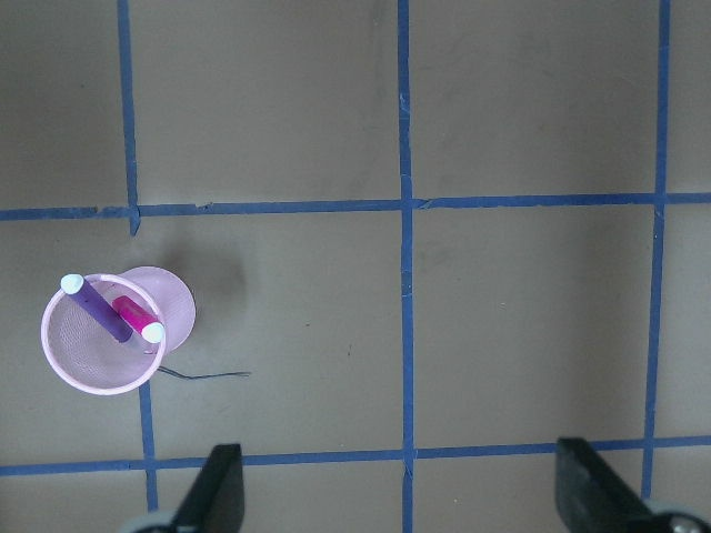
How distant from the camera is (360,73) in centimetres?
46.0

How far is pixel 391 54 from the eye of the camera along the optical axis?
1.508 feet

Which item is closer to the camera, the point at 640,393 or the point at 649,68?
the point at 649,68

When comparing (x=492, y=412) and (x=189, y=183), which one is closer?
(x=189, y=183)

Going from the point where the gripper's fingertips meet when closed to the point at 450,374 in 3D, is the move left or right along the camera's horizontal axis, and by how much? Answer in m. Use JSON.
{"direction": "right", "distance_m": 0.077}

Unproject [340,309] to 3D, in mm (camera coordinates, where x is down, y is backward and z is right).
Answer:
(40, -483, -16)

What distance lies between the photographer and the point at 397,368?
1.611 feet

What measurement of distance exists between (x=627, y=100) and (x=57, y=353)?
526 millimetres

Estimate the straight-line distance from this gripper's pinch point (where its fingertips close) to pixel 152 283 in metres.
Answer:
0.325

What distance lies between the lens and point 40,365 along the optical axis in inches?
18.77

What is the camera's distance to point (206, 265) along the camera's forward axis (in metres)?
0.473

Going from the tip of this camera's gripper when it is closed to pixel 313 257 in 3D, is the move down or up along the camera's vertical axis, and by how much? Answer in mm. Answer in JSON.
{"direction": "up", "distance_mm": 66}

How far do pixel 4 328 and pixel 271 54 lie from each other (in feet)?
1.141

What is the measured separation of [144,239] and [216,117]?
0.128 m

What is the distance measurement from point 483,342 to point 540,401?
0.269ft

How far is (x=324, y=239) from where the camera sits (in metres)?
0.475

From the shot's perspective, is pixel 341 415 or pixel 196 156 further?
pixel 341 415

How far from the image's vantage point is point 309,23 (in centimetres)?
45.4

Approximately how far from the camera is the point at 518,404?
500 millimetres

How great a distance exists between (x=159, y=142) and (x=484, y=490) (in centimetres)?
45.0

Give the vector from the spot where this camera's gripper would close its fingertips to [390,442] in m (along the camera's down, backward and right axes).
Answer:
(0.112, -0.339, 0.020)

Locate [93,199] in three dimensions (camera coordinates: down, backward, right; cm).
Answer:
(-6.0, -46.3, -23.6)

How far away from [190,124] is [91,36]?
11.2 centimetres

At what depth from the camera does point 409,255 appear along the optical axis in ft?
1.574

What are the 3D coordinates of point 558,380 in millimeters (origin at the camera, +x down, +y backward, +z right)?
(110, -499, 193)
